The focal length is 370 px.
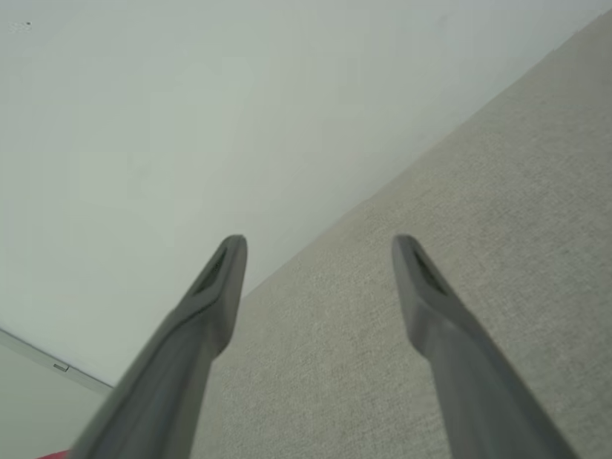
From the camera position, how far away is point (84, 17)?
1.787 ft

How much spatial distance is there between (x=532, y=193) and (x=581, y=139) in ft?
0.184

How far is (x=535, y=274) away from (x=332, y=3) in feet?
1.562

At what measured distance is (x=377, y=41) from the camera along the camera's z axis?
537 millimetres

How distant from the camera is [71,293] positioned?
2.826 feet

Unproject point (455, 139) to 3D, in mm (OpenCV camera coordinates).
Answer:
(168, -102, 400)

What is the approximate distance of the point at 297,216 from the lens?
0.705 m

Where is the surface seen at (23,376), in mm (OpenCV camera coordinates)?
(-724, 376, 917)

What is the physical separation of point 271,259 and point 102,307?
1.494ft

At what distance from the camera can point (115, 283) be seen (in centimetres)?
83.4

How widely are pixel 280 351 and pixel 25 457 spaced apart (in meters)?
0.874

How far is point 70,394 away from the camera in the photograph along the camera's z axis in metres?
0.975

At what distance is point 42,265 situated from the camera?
32.31 inches

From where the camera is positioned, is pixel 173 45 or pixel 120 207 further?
pixel 120 207

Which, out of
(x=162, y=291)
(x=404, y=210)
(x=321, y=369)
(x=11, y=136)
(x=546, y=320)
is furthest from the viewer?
(x=162, y=291)

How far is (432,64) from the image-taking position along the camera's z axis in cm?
54.8

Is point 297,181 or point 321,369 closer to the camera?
point 321,369

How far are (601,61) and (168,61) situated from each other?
56.4cm

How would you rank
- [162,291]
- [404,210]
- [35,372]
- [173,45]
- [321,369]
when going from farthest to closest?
[35,372], [162,291], [173,45], [404,210], [321,369]

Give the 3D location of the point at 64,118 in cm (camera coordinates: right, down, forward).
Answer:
(-42.7, -19.7, 63.5)

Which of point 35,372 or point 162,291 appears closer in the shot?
point 162,291

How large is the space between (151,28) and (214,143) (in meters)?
0.196

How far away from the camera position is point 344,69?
56.0 cm
